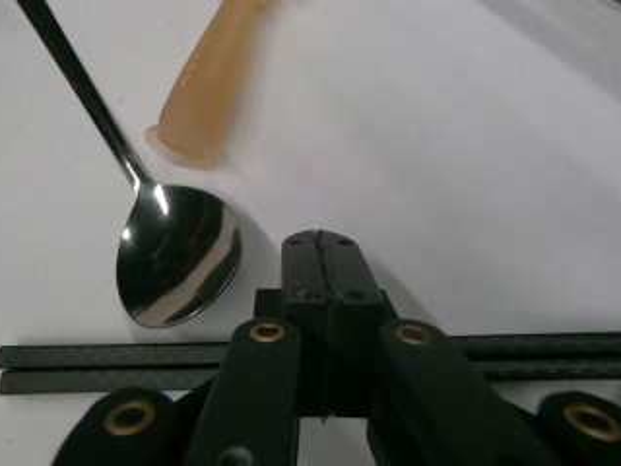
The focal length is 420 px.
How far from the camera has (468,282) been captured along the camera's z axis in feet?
0.369

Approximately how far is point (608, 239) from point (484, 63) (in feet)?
0.209

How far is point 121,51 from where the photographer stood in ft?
0.491

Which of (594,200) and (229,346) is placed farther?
(594,200)

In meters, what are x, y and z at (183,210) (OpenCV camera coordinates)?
(-0.036, -0.006, 0.116)

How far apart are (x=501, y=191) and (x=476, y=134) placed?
0.063 feet

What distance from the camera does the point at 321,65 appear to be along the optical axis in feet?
0.464

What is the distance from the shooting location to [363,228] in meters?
0.119

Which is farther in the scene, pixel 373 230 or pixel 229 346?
pixel 373 230

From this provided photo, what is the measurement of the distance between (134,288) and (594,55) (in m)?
0.153

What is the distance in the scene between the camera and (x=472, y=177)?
123mm

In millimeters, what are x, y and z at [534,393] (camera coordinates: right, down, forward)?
(44, 32, 87)

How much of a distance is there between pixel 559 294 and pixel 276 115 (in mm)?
93

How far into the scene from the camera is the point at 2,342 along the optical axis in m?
0.111

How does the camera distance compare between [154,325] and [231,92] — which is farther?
[231,92]

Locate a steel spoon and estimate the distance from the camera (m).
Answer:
(171, 251), 0.111 m

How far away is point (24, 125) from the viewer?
139mm

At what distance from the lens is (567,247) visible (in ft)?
0.377
